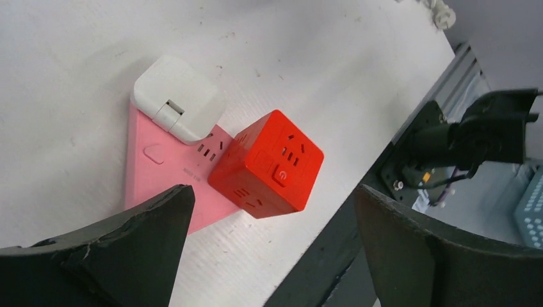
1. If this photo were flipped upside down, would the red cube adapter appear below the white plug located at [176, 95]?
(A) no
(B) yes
A
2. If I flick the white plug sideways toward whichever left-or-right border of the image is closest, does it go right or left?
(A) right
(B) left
B
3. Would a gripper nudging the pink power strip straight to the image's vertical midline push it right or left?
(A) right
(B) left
A
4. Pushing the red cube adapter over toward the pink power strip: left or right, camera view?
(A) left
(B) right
A
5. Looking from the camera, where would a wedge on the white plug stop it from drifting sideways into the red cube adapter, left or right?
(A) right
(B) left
A
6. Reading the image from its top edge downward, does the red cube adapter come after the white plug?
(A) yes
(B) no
A
